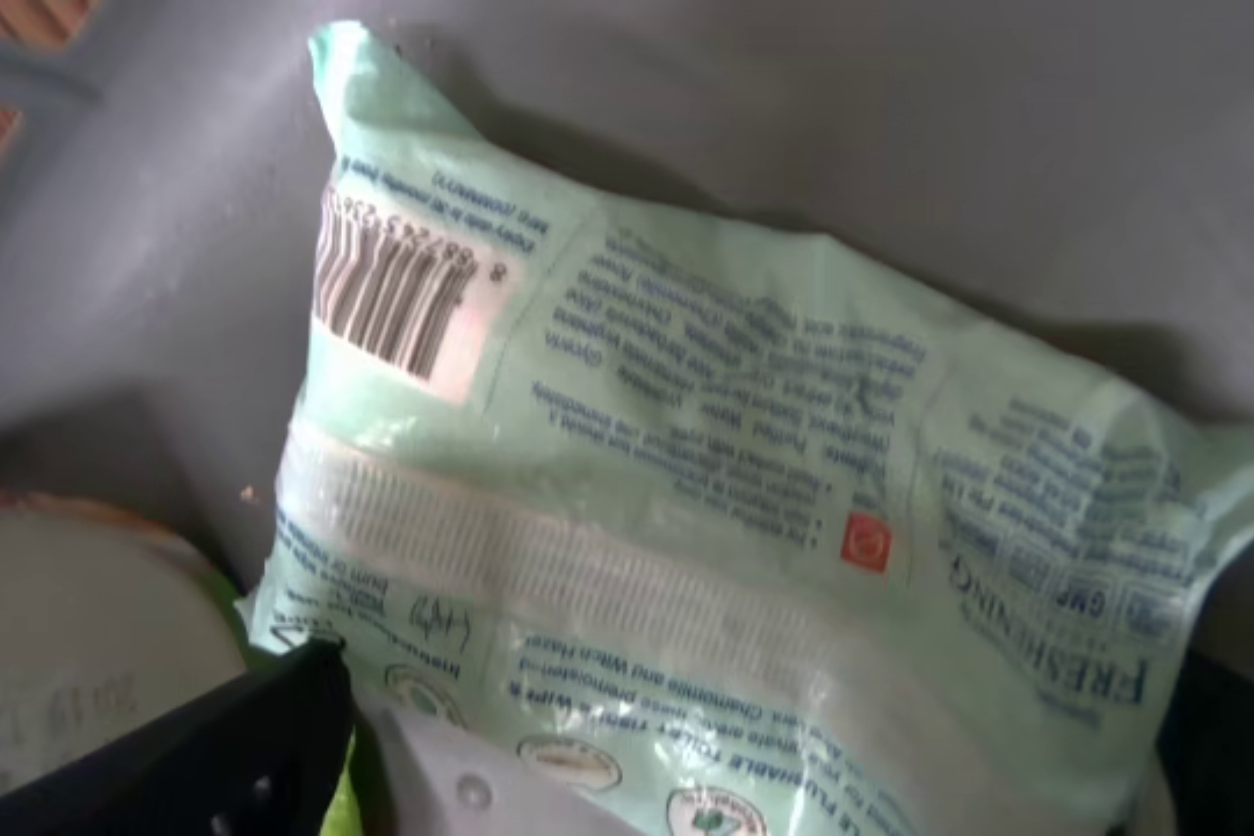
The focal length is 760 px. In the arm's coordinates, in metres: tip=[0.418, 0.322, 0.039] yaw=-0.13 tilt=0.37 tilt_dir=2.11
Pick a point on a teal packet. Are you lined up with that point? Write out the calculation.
Teal packet: pixel (737, 530)
Where the gripper would land: (729, 687)
Error right in the image ≈ 0.003 m
Error up in the image ≈ 0.024 m
Image right, in the arm's axes = (cos(yaw), sin(yaw)) = (cos(-0.13), sin(-0.13)) = (0.992, -0.130)
Image up, in the arm's axes = (-sin(yaw), cos(yaw)) = (0.130, 0.992)
Move = error right × image right + error up × image up = 0.003 × (0.992, -0.130) + 0.024 × (0.130, 0.992) = (0.006, 0.023) m
Goal = tip + move = (0.418, 0.322) + (0.006, 0.023) = (0.424, 0.345) m
Length of the move = √(0.006² + 0.023²) = 0.024 m
Lined up (within 0.02 m)? 0.024 ≥ 0.02, so no
